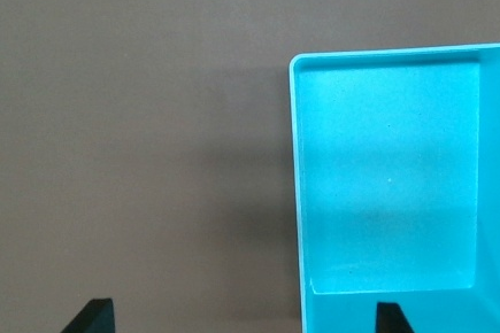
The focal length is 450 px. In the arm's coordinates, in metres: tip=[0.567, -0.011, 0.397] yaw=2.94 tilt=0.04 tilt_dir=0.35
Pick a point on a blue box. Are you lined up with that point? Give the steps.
Blue box: pixel (412, 138)
Spot straight below the gripper: (277, 156)
Offset right in the picture ≈ 0.167 m
Offset up in the picture ≈ 0.022 m
Picture right, in the arm's axes = (cos(yaw), sin(yaw)) = (cos(2.94), sin(2.94)) = (-0.980, 0.200)
Picture up, in the arm's axes = (-sin(yaw), cos(yaw)) = (-0.200, -0.980)
Move = offset right · picture right + offset up · picture up = 0.167 · (-0.980, 0.200) + 0.022 · (-0.200, -0.980) = (-0.168, 0.012) m
Goal = tip + move = (0.567, -0.011) + (-0.168, 0.012) = (0.399, 0.001) m
Length of the move = √((-0.168)² + 0.012²) = 0.168 m
Lined up (within 0.02 m)? 0.168 ≥ 0.02, so no
